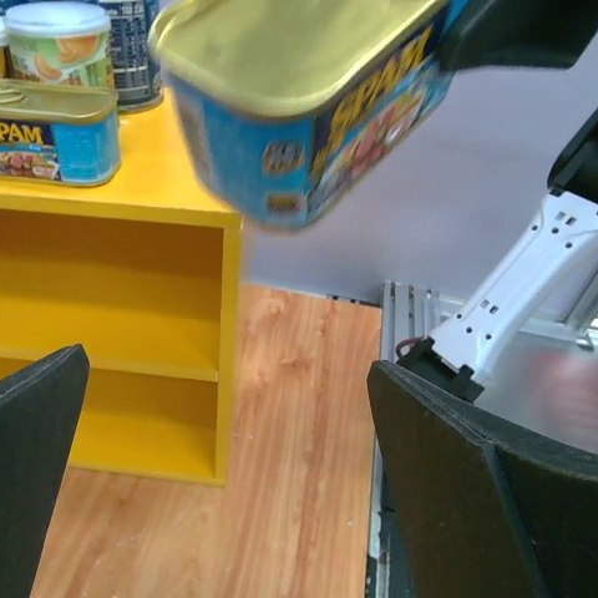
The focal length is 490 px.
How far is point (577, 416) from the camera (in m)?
0.630
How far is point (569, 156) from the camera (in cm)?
44.9
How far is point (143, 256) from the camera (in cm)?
53.6
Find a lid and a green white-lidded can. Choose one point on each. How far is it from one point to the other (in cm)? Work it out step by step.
Lid: at (44, 19), depth: about 33.0 cm
Green white-lidded can: at (59, 40), depth: about 33.1 cm
Gap in the image plane: about 1.8 cm
Depth gap = 33.1 - 33.0 = 0.1 cm
Total distance = sqrt(gap in the image plane^2 + depth gap^2) = sqrt(1.8^2 + 0.1^2) = 1.8 cm
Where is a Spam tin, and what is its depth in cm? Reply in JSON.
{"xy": [36, 131], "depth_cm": 30.8}
